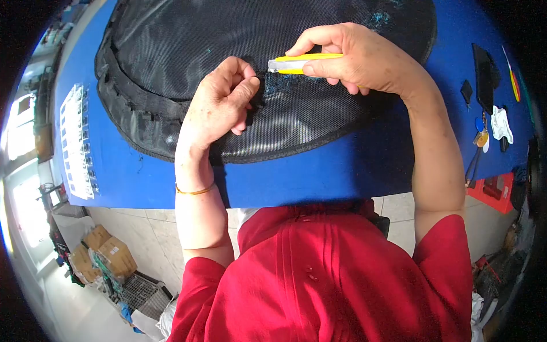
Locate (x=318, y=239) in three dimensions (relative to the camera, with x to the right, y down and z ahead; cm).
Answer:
(5.5, 8.4, 19.9)

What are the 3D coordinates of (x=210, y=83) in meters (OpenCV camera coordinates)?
(-0.070, -0.100, 0.172)

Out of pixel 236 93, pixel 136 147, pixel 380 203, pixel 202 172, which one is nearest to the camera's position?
pixel 236 93

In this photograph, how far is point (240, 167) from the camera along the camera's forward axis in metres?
0.274

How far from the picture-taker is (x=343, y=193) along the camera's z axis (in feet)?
0.856

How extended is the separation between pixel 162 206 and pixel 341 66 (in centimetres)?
40.6

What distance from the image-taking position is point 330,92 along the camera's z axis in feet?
0.721

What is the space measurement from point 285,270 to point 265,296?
37mm

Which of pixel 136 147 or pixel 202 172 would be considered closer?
pixel 202 172

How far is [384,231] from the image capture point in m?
0.368

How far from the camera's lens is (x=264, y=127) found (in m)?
0.247

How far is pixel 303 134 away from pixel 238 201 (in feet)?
0.510

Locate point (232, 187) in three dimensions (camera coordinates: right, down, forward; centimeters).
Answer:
(-6.8, 2.8, 28.9)

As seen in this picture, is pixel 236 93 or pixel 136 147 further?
pixel 136 147

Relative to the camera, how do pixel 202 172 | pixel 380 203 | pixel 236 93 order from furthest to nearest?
pixel 380 203 > pixel 202 172 > pixel 236 93

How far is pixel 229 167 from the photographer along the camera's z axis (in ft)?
0.911

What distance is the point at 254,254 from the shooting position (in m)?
0.197

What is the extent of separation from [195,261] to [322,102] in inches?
12.64

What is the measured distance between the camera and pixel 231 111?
0.183 meters

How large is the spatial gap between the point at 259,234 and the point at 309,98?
0.908ft

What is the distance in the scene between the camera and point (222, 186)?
11.44 inches

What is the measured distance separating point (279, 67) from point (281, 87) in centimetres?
2.9
